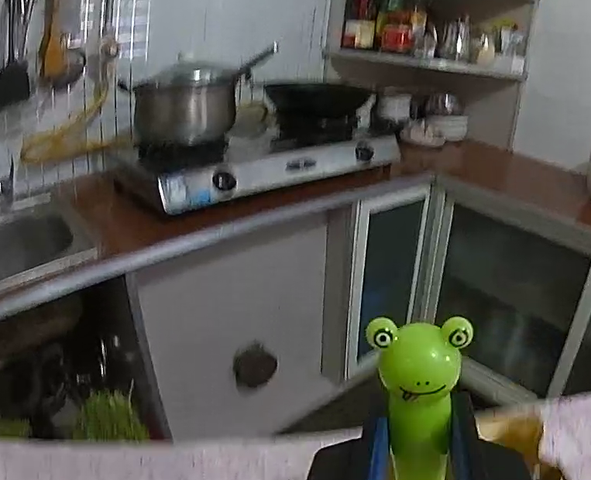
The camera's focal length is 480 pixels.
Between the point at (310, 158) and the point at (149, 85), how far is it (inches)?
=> 16.8 in.
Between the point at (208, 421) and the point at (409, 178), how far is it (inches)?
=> 33.6 in.
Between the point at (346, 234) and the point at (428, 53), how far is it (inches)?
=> 30.7 in.
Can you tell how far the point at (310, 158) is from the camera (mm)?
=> 1151 mm.
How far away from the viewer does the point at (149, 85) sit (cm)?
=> 99.0 cm.
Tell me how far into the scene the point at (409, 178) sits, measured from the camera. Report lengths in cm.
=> 130.3 cm.
